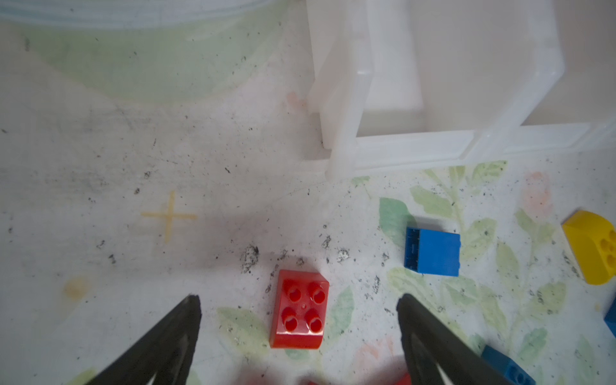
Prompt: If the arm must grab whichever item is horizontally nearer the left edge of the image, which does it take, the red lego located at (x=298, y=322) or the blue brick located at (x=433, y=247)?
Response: The red lego.

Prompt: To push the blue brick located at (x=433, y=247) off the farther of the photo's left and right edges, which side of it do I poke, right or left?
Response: Right.

